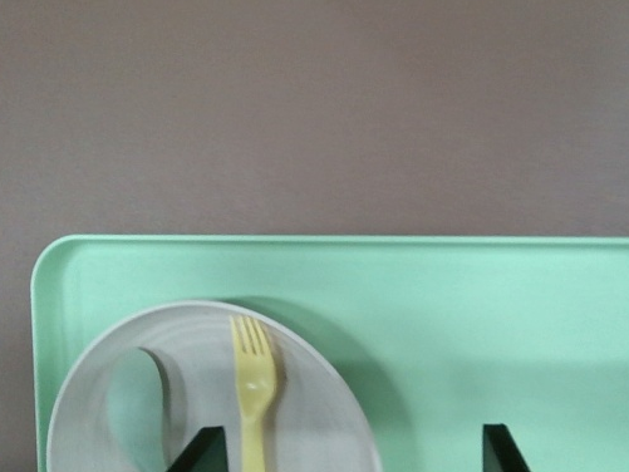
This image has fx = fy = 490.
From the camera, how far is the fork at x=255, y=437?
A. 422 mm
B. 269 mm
B.
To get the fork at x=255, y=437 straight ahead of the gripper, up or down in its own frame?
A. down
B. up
A.
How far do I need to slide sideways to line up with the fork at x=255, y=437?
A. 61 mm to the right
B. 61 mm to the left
B.
